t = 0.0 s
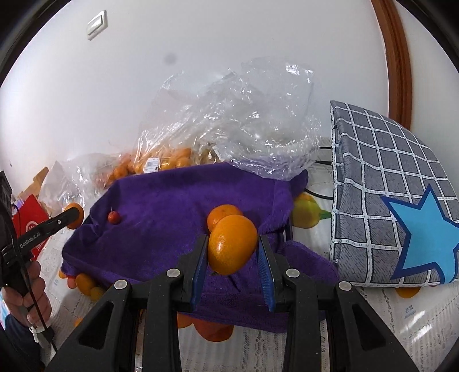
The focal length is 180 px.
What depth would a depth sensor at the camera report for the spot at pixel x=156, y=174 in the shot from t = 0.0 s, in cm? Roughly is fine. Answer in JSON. {"estimate_cm": 30}
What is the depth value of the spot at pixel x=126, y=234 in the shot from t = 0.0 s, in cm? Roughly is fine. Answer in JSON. {"estimate_cm": 23}
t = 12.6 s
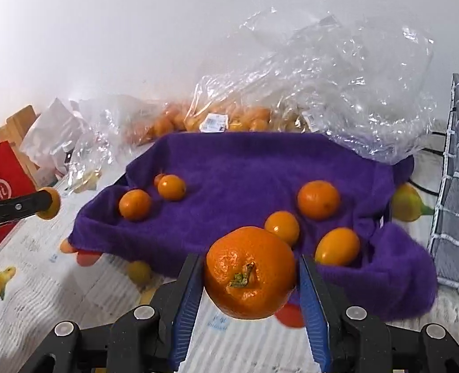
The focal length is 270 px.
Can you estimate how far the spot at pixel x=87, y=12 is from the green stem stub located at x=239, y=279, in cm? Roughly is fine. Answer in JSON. {"estimate_cm": 75}
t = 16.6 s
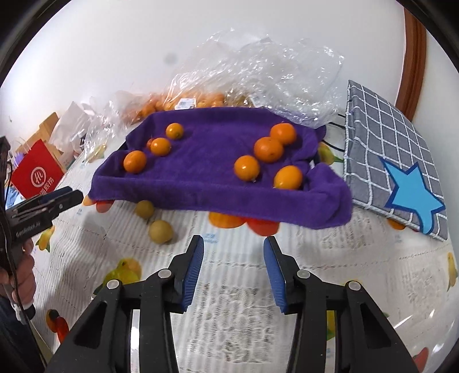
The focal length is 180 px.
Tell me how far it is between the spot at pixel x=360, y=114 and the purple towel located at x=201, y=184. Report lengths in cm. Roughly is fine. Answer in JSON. {"estimate_cm": 31}
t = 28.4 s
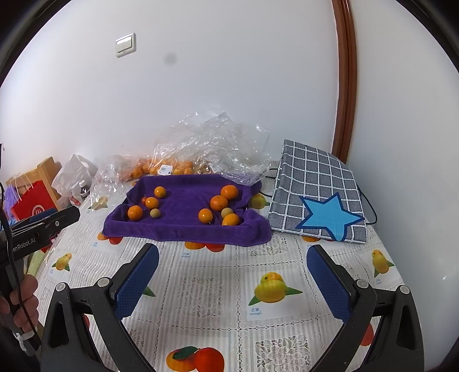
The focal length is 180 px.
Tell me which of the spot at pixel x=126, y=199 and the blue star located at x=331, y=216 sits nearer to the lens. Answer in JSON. {"estimate": "blue star located at x=331, y=216"}
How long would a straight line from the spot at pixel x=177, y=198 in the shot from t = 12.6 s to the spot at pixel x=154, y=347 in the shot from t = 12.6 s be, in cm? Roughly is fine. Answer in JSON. {"estimate_cm": 27}
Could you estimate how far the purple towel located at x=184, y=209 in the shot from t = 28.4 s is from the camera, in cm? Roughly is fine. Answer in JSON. {"estimate_cm": 43}
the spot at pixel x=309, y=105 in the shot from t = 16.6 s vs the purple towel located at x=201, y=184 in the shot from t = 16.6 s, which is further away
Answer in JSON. {"estimate": "spot at pixel x=309, y=105 in the shot from t = 16.6 s"}
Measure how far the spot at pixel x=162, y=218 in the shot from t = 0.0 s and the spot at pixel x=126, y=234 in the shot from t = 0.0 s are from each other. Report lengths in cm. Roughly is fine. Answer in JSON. {"estimate_cm": 7}
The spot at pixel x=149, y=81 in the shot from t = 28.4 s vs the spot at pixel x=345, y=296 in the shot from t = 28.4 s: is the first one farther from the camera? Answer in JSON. {"estimate": true}
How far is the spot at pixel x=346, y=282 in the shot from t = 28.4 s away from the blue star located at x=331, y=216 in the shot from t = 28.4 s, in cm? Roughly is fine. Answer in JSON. {"estimate_cm": 34}
